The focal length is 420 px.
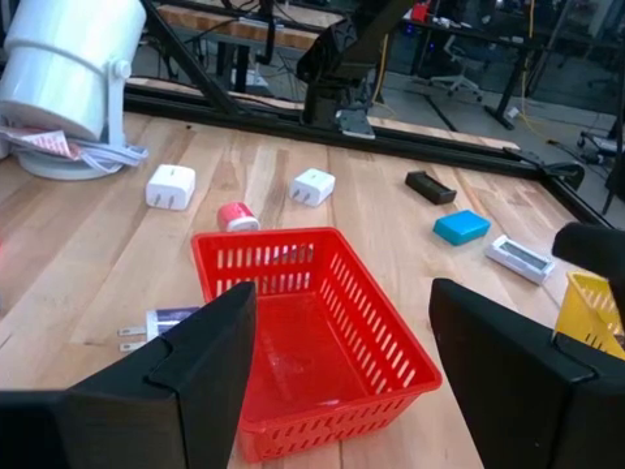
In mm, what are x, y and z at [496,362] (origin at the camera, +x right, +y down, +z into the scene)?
(33, 23, 75)

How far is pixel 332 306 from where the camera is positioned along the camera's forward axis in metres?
0.326

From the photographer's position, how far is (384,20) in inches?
19.94

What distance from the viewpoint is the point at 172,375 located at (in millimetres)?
63

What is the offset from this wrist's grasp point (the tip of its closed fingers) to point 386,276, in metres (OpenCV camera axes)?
(0.057, 0.021, 0.284)

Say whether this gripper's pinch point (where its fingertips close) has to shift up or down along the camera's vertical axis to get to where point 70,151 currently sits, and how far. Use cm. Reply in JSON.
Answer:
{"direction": "up", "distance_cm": 9.7}

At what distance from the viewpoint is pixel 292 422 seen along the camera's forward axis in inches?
7.82

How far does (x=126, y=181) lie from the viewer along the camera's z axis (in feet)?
1.480

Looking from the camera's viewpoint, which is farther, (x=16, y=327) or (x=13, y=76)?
(x=13, y=76)

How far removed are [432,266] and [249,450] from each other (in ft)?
0.879

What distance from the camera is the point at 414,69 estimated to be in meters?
4.295

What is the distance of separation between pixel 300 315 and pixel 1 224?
0.264 meters

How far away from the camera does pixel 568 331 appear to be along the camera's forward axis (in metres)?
0.338

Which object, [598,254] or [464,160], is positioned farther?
[464,160]

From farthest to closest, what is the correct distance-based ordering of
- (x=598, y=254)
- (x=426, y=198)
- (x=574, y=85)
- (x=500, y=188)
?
(x=574, y=85), (x=500, y=188), (x=426, y=198), (x=598, y=254)

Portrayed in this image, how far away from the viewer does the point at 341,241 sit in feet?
1.057

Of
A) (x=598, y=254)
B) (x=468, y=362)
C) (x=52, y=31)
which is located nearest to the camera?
(x=468, y=362)

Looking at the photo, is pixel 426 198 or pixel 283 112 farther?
pixel 283 112

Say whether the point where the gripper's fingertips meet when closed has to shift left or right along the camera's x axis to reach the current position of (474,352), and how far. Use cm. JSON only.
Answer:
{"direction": "right", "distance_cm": 2.1}

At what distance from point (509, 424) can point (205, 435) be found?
52 mm

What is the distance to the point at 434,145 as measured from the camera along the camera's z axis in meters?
0.697

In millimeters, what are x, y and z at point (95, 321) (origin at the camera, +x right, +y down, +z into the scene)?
(-148, 59, 290)

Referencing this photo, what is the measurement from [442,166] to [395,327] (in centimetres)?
45.7

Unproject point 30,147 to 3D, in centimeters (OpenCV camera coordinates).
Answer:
(-27.0, -8.3, 40.4)

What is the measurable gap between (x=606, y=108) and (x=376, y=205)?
481.1 cm

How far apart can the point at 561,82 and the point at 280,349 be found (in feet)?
15.959

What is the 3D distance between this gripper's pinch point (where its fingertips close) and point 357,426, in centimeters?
15.6
